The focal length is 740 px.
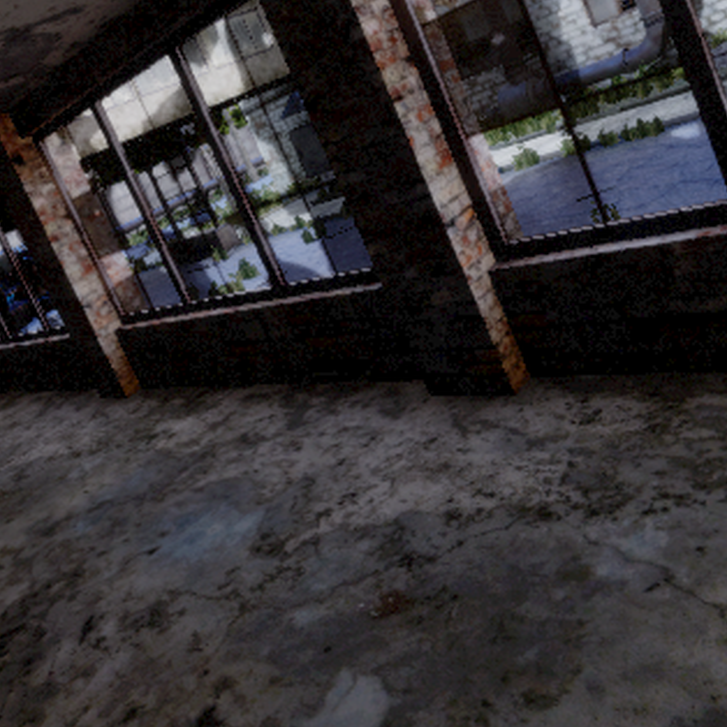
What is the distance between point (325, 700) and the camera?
2.97m

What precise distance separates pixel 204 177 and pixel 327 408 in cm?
4844

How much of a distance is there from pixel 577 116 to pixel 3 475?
16732 mm

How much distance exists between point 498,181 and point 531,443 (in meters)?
1.61

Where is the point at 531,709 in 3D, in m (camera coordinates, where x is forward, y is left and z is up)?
(2.67, -0.48, -1.05)

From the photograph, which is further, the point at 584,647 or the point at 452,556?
the point at 452,556

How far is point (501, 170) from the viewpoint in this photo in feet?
56.4

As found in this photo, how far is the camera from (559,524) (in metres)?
3.43

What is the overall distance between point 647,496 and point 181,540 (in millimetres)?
2473

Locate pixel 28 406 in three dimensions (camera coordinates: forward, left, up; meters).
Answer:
(9.03, 4.28, -0.55)

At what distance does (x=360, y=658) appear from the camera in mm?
3108

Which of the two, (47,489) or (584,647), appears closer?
(584,647)

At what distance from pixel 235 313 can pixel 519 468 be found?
2.99 metres

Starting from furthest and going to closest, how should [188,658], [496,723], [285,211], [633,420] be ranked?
[285,211], [633,420], [188,658], [496,723]

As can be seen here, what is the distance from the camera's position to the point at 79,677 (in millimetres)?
3592

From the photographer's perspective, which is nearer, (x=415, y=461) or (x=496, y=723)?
(x=496, y=723)

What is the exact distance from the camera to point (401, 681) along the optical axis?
2.94 metres

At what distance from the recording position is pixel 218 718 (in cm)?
306

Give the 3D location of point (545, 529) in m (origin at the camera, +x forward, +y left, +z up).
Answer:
(3.43, -0.71, -0.65)

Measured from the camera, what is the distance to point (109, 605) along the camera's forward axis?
4.07 m

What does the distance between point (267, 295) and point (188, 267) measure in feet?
61.0

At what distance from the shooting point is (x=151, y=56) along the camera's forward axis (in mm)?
5274

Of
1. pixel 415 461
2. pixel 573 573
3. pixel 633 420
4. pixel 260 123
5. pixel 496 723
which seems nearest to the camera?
pixel 496 723
